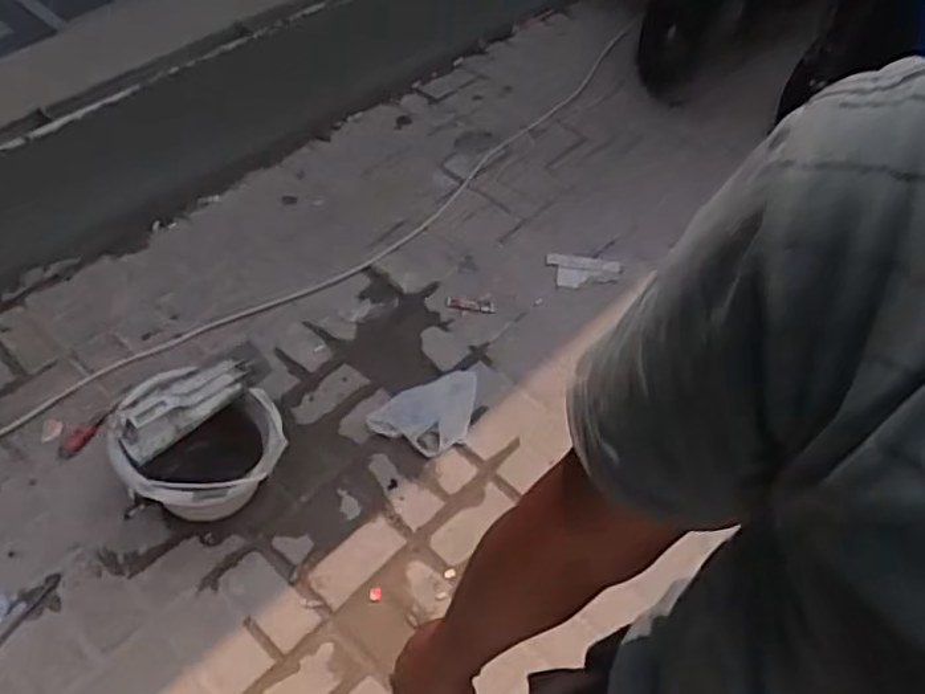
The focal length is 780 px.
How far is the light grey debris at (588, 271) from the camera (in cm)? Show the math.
Edge pixels: (545, 263), (621, 271)
Physical size ≈ 18.7 cm
Apparent size = sqrt((621 - 545)^2 + (271 - 263)^2) = 76 px
Depth = focal length * physical size / apparent size = 780 * 18.7 / 76 = 191.9 cm
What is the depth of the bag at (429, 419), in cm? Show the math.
Edge pixels: (366, 424), (477, 381)
Physical size ≈ 25.3 cm
Apparent size = sqrt((477 - 366)^2 + (424 - 381)^2) = 119 px
Depth = focal length * physical size / apparent size = 780 * 25.3 / 119 = 165.8 cm
